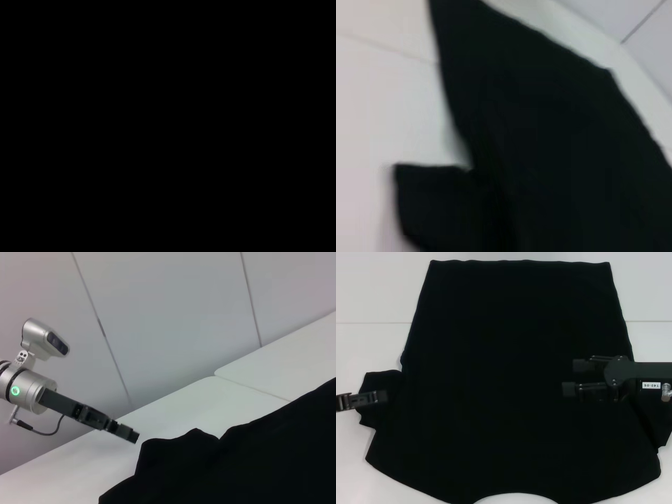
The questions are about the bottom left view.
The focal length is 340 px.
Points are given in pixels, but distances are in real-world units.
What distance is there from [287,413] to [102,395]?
44.3 centimetres

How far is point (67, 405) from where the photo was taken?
51.7 cm

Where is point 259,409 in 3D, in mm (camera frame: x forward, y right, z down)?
(625, 169, 57)

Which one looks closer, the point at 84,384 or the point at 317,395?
the point at 317,395

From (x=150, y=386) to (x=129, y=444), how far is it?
23.1 centimetres

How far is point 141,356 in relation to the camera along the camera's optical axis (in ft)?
2.74

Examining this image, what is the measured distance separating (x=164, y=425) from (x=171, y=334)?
25.7 centimetres

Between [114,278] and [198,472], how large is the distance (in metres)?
0.47

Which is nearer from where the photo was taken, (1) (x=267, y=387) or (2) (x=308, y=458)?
(2) (x=308, y=458)

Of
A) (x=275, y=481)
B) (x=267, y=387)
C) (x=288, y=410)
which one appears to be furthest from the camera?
(x=267, y=387)

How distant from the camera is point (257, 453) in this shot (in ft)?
1.65

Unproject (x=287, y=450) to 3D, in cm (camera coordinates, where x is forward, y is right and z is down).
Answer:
(48.9, 17.2, 10.4)

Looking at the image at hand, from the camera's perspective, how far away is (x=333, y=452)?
0.46 metres

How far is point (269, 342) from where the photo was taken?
3.090 ft

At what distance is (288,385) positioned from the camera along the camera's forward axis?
673 mm

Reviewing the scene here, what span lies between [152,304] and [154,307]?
0.01m

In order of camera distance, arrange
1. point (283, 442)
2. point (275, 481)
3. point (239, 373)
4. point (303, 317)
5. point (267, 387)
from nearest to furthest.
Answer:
point (275, 481) < point (283, 442) < point (267, 387) < point (239, 373) < point (303, 317)

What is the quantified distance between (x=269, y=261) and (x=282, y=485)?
62.8 cm

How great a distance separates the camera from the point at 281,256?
34.53 inches

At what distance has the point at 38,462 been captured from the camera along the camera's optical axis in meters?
0.72

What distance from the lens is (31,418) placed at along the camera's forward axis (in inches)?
31.01

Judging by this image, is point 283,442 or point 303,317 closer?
point 283,442

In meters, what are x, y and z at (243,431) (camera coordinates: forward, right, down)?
(0.570, 0.127, 0.090)
